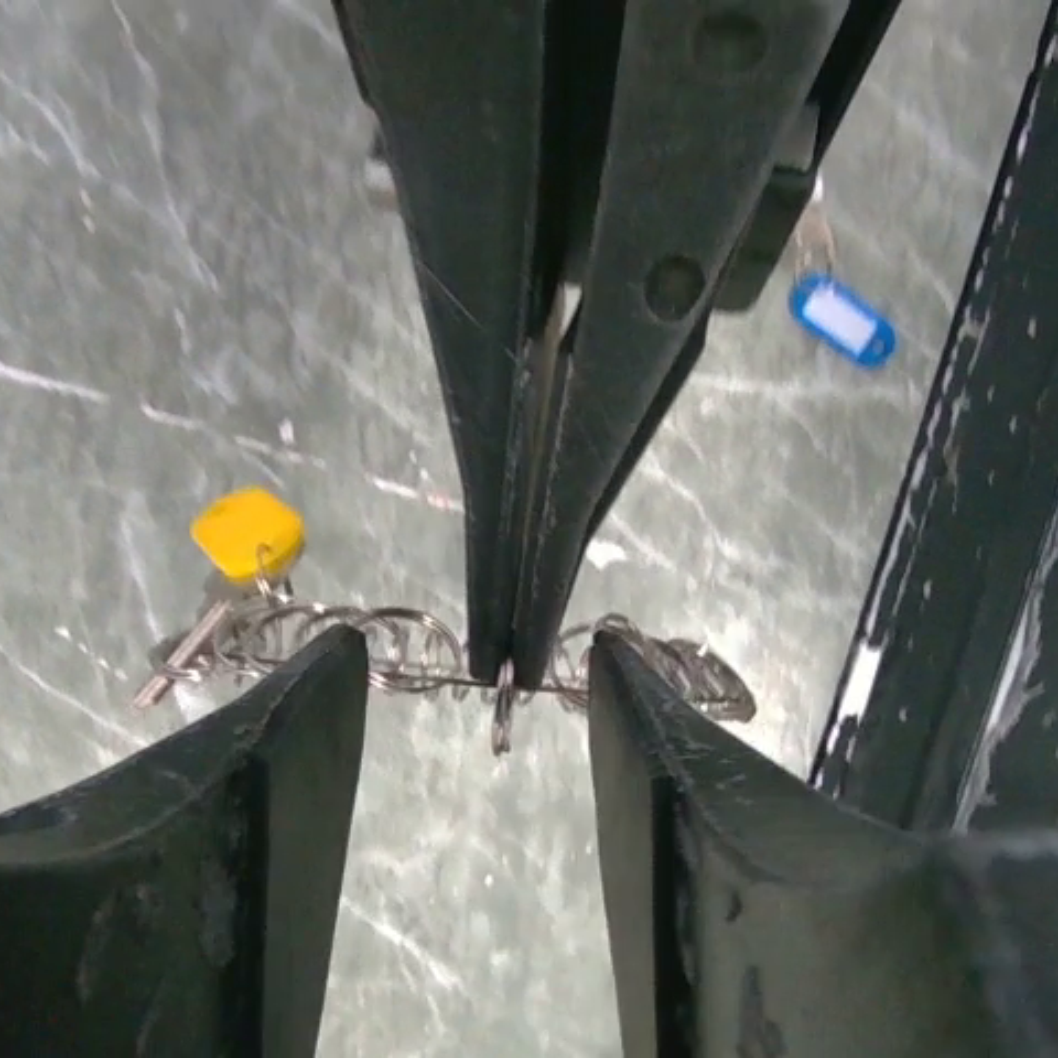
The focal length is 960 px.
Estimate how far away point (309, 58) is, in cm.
39.7
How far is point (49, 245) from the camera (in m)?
0.40
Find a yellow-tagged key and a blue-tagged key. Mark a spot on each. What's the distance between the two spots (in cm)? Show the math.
Yellow-tagged key: pixel (245, 527), depth ≈ 40.1 cm
Blue-tagged key: pixel (836, 318), depth ≈ 39.7 cm
Difference in the image plane ≈ 26.3 cm
Depth difference = 40.1 - 39.7 = 0.4 cm
Distance = √(difference in the image plane² + depth difference²) = √(26.3² + 0.4²) = 26.3 cm
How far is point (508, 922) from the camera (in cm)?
40.8
